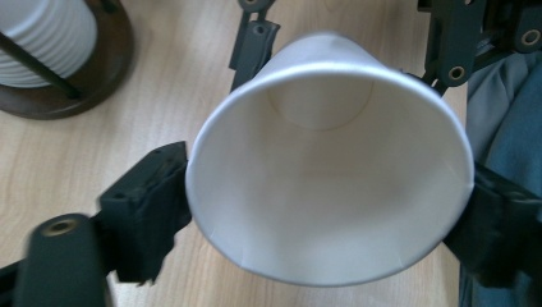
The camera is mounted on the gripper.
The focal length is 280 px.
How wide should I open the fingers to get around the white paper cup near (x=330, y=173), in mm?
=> Around 68 mm.
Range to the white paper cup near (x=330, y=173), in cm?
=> Around 13 cm.
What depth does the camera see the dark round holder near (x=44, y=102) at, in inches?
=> Around 7 in.
